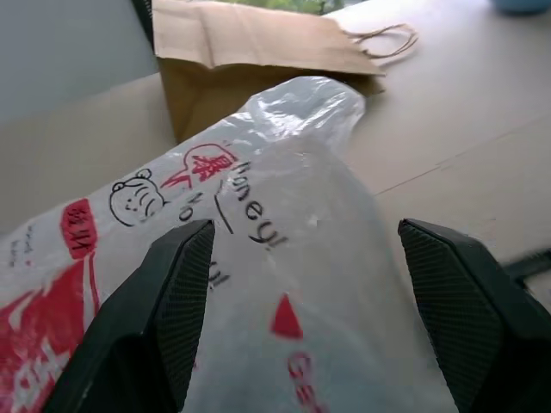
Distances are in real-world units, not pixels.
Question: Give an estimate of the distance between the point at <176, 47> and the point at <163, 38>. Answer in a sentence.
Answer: My estimate is 0.022 m.

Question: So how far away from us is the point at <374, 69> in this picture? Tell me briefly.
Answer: Maybe 0.392 m.

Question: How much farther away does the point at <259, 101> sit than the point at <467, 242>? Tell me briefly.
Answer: Roughly 0.146 m farther from the camera.

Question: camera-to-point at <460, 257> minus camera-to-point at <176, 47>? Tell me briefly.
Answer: Approximately -0.258 m.

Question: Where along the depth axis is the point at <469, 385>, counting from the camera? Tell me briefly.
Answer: Roughly 0.066 m from the viewpoint.

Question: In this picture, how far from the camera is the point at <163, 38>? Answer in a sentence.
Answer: Its depth is about 0.338 m.

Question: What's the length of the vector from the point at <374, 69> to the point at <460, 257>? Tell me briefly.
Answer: 0.372 m

